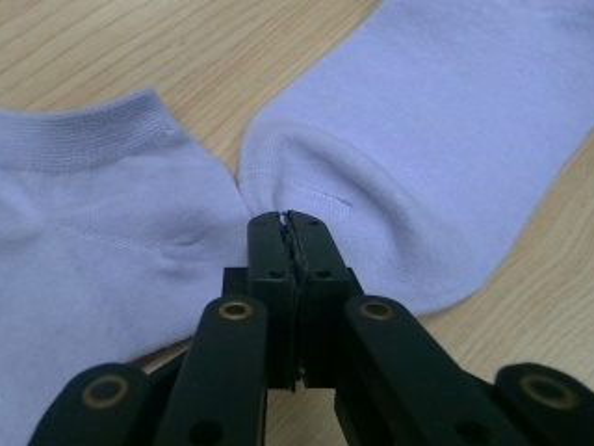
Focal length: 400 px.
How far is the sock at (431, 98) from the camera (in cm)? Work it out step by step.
Actual size ~ 8.1 cm
Edges: (351, 36), (546, 188)
Size in pixels = sqrt((546 - 351)**2 + (188 - 36)**2) = 247 px
Depth = focal length * actual size / size in pixels = 400 * 8.1 / 247 = 13.1 cm
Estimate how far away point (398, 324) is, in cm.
6.6
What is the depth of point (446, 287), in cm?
10.1
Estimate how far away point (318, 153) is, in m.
0.107
